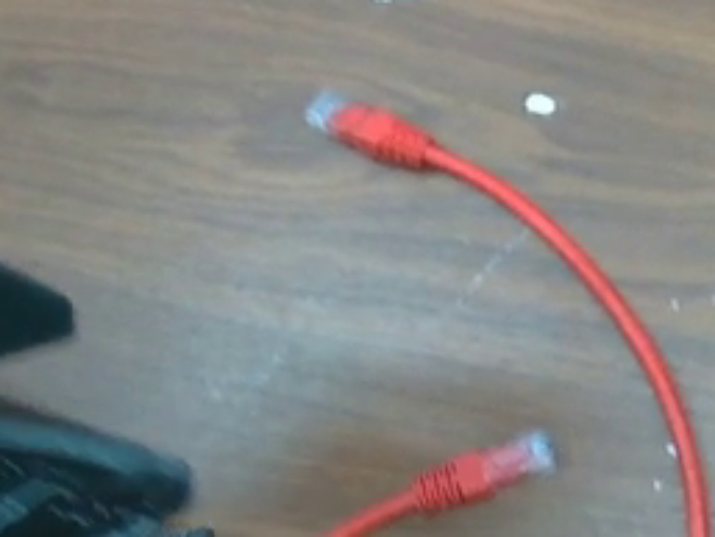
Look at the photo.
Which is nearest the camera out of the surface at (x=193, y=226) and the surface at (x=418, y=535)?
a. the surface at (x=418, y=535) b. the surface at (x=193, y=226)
a.
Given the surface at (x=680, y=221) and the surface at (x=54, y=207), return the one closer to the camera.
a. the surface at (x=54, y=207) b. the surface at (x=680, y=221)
b.
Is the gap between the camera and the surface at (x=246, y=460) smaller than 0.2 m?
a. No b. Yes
a.
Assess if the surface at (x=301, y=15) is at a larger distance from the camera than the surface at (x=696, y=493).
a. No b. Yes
b.
